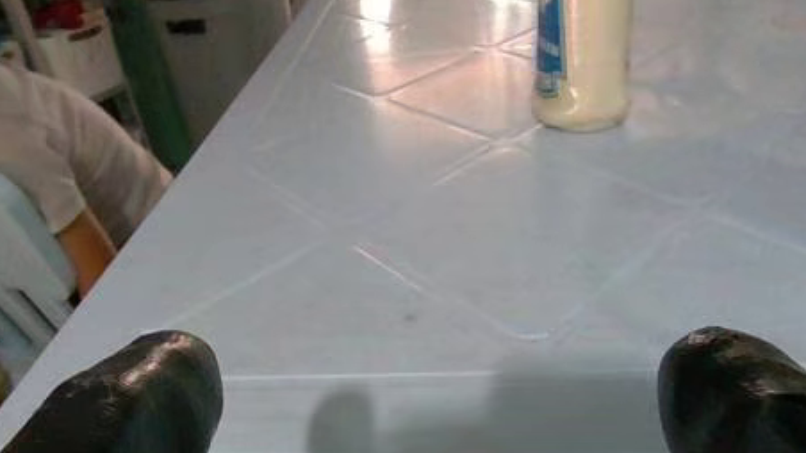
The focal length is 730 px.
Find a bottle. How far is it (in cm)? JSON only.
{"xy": [585, 8], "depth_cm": 31.8}
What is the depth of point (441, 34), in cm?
52.6
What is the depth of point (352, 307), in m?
0.252
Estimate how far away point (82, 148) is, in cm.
83.3
